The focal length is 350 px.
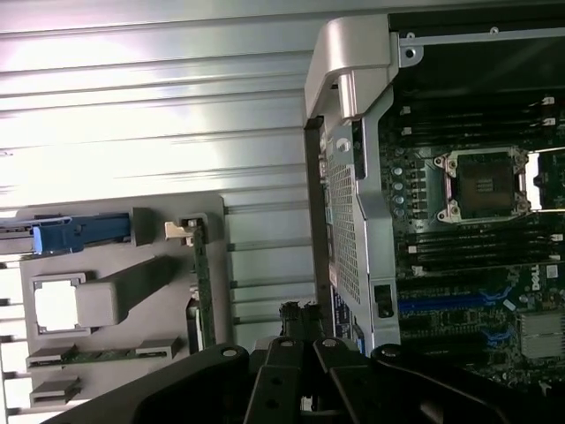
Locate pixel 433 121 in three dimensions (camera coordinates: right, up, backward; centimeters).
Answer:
(15.4, 9.6, -35.0)

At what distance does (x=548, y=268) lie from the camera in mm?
359

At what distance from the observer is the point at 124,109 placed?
0.367 meters

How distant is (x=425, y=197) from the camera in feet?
1.159

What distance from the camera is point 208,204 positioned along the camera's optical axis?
367 mm

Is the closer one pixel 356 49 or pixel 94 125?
pixel 356 49

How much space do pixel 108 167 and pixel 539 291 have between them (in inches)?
18.66

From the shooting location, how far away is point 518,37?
20.5 centimetres

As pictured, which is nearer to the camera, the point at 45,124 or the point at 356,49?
the point at 356,49

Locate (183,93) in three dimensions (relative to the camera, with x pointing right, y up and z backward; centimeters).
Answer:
(-10.4, 13.0, -36.6)

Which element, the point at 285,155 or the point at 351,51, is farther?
the point at 285,155

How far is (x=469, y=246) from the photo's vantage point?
356 mm

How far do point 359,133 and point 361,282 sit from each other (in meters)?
0.094

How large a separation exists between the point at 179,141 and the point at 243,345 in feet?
0.754

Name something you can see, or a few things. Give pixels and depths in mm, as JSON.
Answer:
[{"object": "gpu", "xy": [195, 291], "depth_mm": 292}]

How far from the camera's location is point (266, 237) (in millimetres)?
372

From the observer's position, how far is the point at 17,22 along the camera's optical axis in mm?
364
